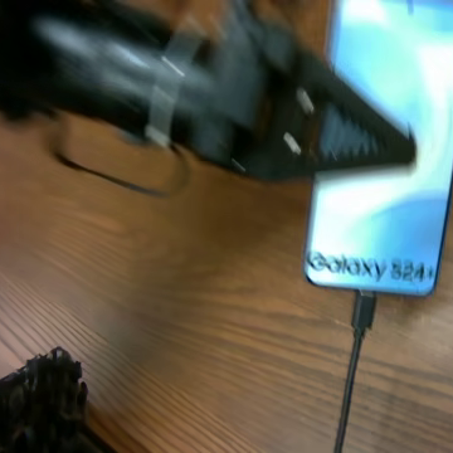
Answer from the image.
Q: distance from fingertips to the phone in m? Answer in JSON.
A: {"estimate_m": 0.185}
